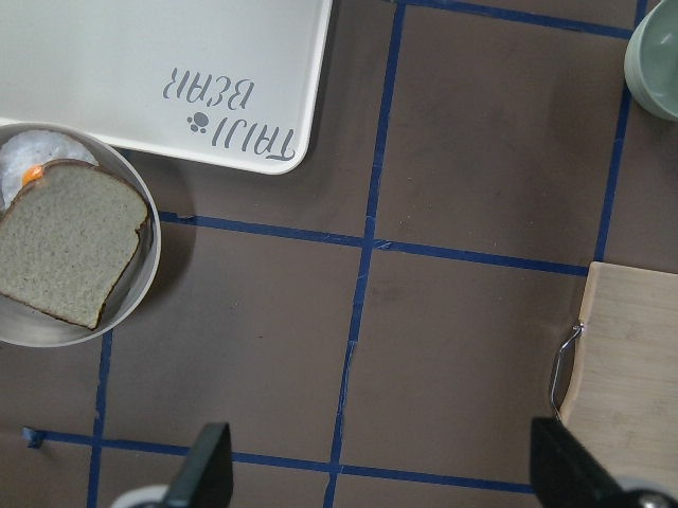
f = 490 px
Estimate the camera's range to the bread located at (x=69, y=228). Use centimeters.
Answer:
About 41 cm
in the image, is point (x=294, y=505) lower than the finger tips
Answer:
Yes
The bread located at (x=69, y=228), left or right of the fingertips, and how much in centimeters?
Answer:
24 cm left
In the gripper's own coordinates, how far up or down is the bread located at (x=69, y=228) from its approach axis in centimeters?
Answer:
5 cm up
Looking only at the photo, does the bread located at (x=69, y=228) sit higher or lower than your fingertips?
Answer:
Higher
